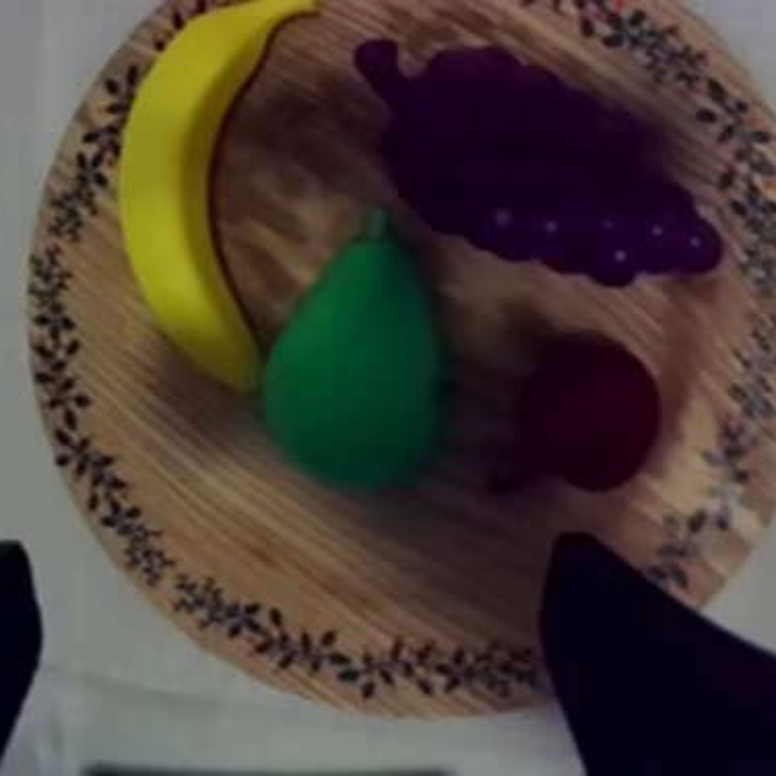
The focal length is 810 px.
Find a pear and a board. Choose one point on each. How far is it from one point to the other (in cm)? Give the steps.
Pear: pixel (353, 378), depth ≈ 24.0 cm
Board: pixel (432, 562), depth ≈ 29.0 cm
Gap across the image ≈ 7.4 cm
Depth gap = 29.0 - 24.0 = 5.0 cm
Distance = sqrt(gap across the image^2 + depth gap^2) = sqrt(7.4^2 + 5.0^2) = 8.9 cm
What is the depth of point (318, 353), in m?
0.243
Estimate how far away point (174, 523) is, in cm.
31.5
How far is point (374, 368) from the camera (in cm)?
24.0
